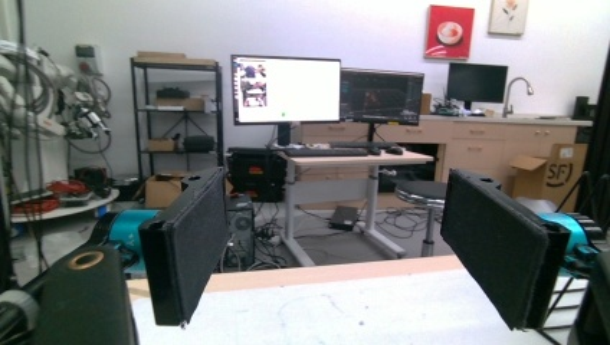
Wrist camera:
Find the distance between the wooden cabinets at 459,147 and the camera.
[A] 0.96 m
[B] 4.80 m
[C] 2.80 m
[D] 1.64 m
[C] 2.80 m
Depth to the point at 52,151, please.
[A] 2.33 m
[B] 3.90 m
[A] 2.33 m
How far does the camera sit from the point at 551,137?
[A] 5.65 m
[B] 1.50 m
[C] 2.91 m
[C] 2.91 m
Is it the case that the point at 299,66 lies farther from the camera than the cardboard box at 560,174?
[A] Yes
[B] No
[B] No
Which is nearer in depth, the point at 176,16 or the point at 514,114?
[A] the point at 176,16
[B] the point at 514,114
[A] the point at 176,16
Estimate the distance from the camera to the point at 72,94.
[A] 1.28 m
[B] 0.34 m
[C] 2.48 m
[D] 0.66 m
[C] 2.48 m
Determine the distance from the point at 82,204 to the cardboard box at 560,174.
[A] 6.63 m
[B] 11.79 m
[C] 3.72 m
[C] 3.72 m
